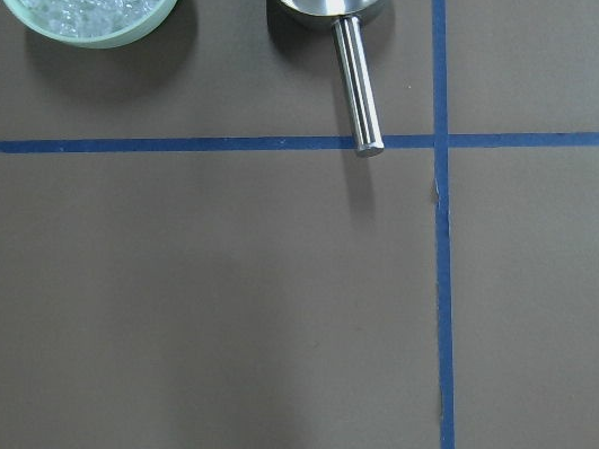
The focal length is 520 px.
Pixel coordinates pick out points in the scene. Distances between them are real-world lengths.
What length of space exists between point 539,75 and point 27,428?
18.22 inches

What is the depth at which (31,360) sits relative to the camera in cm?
39.0

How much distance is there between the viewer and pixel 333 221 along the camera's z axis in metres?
0.388

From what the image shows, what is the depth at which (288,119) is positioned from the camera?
39.3 centimetres

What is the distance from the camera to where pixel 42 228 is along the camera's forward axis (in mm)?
395

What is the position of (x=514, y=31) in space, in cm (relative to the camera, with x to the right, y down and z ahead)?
(16.3, -14.6, 39.1)

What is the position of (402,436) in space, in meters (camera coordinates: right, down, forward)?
(0.074, 0.152, 0.378)

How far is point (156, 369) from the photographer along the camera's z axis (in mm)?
386

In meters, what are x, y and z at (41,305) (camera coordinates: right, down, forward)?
(-0.194, 0.061, 0.392)

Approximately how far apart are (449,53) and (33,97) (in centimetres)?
32.1

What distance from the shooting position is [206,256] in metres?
0.390

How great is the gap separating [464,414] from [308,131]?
23.5cm

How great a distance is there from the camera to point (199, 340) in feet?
1.268

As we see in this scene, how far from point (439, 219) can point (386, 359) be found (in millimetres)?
109

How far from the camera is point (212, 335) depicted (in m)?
0.387

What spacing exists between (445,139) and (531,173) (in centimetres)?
6.8

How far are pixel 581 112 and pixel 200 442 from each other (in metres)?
0.371

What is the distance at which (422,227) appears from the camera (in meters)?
0.386
